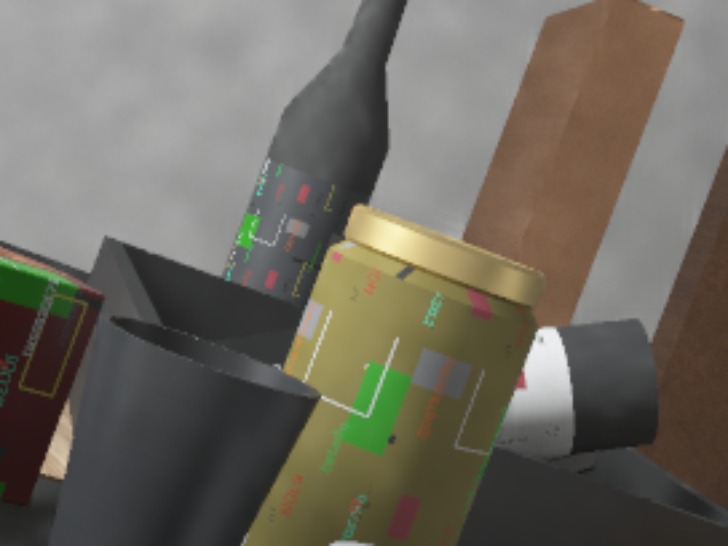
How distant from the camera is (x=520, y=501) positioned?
910 millimetres

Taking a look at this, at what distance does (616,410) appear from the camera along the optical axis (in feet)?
3.16

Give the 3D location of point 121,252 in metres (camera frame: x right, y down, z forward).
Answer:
(-0.134, -0.011, 1.187)

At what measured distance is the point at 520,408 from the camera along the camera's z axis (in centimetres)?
95.6

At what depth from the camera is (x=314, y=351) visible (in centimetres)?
80.0

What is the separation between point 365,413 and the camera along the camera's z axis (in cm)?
78.5

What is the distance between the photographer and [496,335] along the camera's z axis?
0.79 m

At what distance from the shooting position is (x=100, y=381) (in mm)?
699

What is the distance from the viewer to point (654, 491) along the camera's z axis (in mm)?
1081

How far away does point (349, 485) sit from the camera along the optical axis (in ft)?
2.58

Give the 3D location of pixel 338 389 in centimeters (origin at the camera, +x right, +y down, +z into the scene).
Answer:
(-0.9, 4.3, 78.9)
